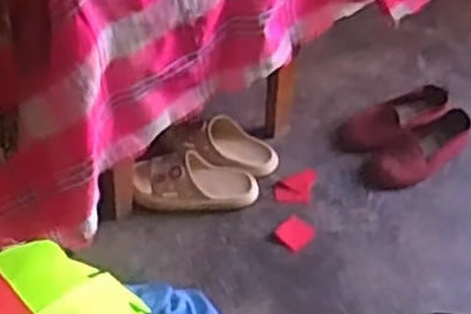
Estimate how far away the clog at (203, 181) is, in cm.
127.6
